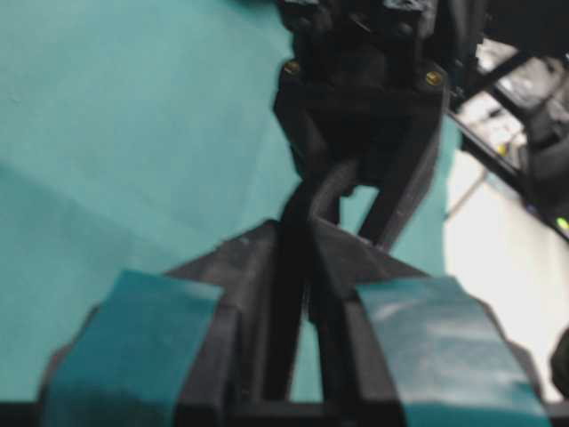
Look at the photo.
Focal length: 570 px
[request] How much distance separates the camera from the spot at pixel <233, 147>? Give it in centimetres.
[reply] Roughly 46.9 cm from the viewpoint.
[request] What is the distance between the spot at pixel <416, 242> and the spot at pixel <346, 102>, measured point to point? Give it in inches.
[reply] 16.0 in or so.
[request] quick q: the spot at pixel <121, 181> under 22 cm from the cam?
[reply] No.
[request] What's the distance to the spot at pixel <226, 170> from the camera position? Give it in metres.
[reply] About 0.450 m.
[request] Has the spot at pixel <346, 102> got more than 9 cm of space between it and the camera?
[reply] Yes.
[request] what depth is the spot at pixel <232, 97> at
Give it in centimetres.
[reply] The depth is 50.1 cm.
